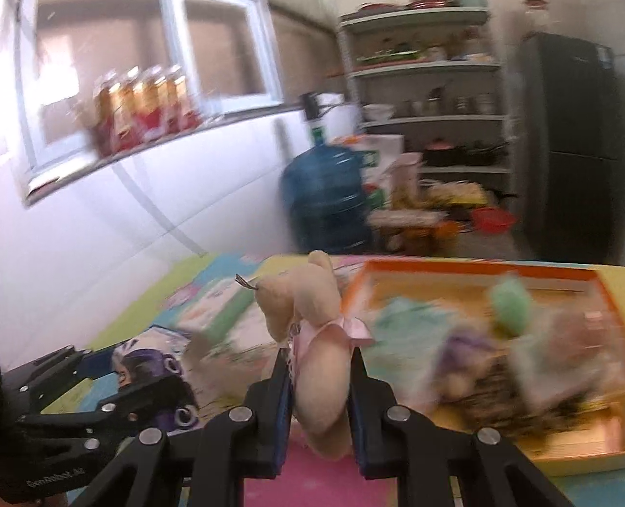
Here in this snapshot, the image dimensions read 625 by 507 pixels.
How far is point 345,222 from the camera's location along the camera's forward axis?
1053 mm

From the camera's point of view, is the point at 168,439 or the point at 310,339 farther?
the point at 310,339

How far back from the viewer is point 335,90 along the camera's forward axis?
183.4cm

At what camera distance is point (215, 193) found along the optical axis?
74.3cm

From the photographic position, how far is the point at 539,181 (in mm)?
1453

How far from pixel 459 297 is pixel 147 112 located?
67.1 centimetres

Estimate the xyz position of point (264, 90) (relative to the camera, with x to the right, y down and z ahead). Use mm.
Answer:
(-207, -710, 1139)

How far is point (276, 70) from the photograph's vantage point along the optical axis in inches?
43.75

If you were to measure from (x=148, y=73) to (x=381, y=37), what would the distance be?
1867 mm

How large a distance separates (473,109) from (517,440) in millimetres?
2117

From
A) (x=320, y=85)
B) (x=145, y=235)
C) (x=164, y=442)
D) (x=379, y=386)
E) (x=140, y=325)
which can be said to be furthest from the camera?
(x=320, y=85)

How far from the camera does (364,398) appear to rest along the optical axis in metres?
0.08

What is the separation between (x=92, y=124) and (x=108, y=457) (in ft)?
2.21

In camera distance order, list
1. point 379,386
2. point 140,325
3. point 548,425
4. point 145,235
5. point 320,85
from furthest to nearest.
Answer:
1. point 320,85
2. point 145,235
3. point 140,325
4. point 548,425
5. point 379,386

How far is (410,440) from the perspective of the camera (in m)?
0.06

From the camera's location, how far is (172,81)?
22.70 inches

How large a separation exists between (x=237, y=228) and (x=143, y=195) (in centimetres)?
31.8

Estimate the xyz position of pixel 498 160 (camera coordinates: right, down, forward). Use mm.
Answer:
(1195, -634, 1594)

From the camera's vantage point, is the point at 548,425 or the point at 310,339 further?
the point at 548,425

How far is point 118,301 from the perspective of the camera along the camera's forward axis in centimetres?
48.0

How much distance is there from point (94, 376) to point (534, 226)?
2237mm

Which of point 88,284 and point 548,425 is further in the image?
point 88,284

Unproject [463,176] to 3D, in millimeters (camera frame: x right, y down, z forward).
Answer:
(1015, -547, 1794)
